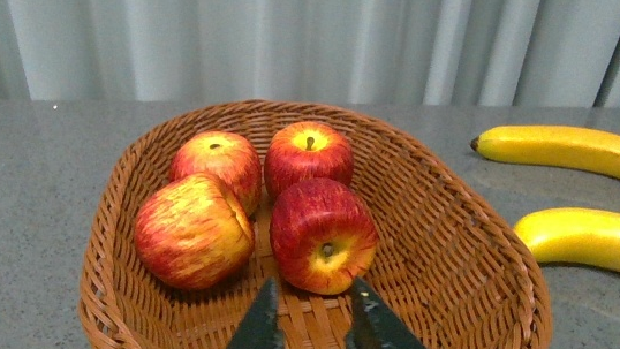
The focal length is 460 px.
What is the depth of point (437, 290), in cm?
28.5
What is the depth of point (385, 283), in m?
0.30
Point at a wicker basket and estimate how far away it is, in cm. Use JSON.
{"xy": [452, 268], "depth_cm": 28.1}
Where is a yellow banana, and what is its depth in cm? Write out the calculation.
Location: (567, 234)
Edges: (571, 261), (579, 208)
Size in the image = √((579 − 571)² + (261 − 208)²) = 54 px
Physical size ≈ 4.1 cm
Distance = focal length × physical size / size in the image = 460 × 4.1 / 54 = 34.9 cm
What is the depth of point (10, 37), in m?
0.61
